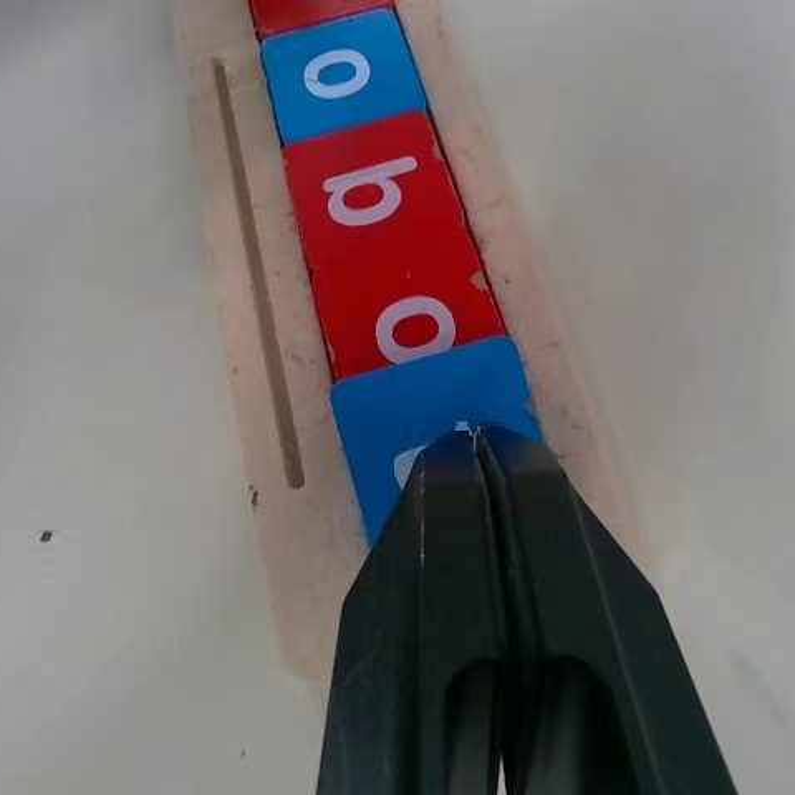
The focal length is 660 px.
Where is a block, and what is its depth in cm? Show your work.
Location: (343, 73)
Edges: (270, 92), (411, 56)
Size in the image = sqrt((411 - 270)**2 + (92 - 56)**2) = 146 px
True size ~ 3.3 cm
Distance = focal length * true size / size in the image = 660 * 3.3 / 146 = 14.9 cm
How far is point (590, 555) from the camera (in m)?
0.067
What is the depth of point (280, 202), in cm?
13.4
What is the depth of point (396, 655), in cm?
5.8
